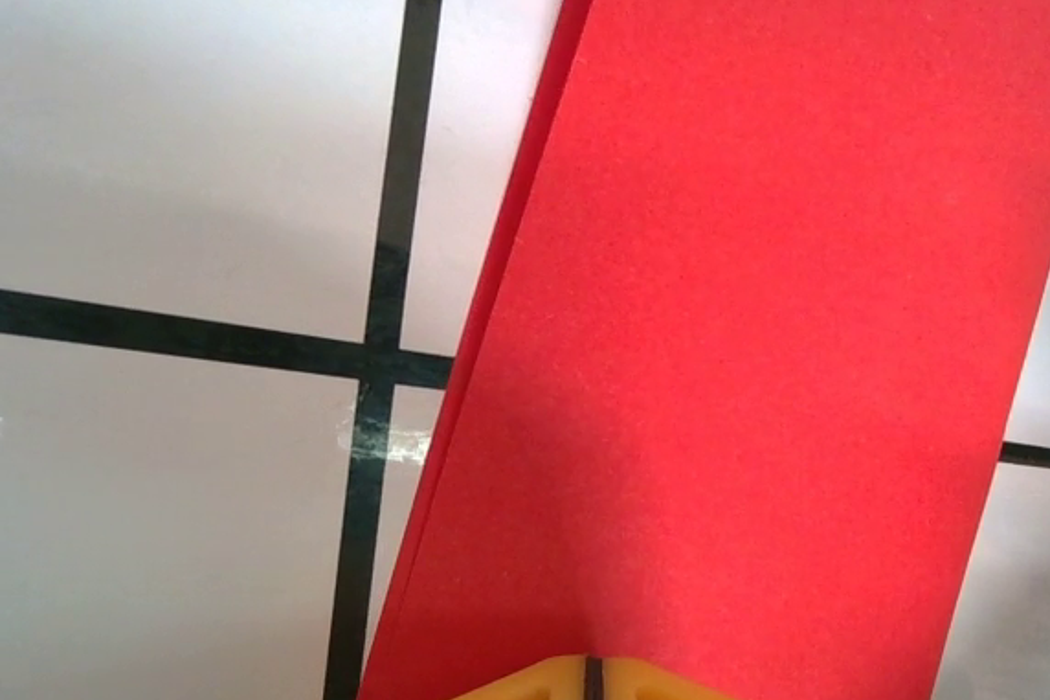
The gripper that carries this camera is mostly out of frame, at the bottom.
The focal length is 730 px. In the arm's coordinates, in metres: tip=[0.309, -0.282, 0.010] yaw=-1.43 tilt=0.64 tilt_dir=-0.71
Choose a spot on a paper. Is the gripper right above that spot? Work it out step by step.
Paper: at (773, 348)
Spot straight below the gripper: (591, 688)
Offset right in the picture ≈ 0.029 m
Offset up in the picture ≈ 0.045 m
Picture right, in the arm's axes = (cos(yaw), sin(yaw)) = (cos(-1.43), sin(-1.43)) = (0.140, -0.990)
Picture up, in the arm's axes = (-sin(yaw), cos(yaw)) = (0.990, 0.140)
Move = offset right × picture right + offset up × picture up = 0.029 × (0.140, -0.990) + 0.045 × (0.990, 0.140) = (0.049, -0.022) m
Goal = tip + move = (0.309, -0.282) + (0.049, -0.022) = (0.358, -0.304) m
Distance to move = √(0.049² + (-0.022)²) = 0.054 m
Lined up (within 0.02 m)? 0.054 ≥ 0.02, so no
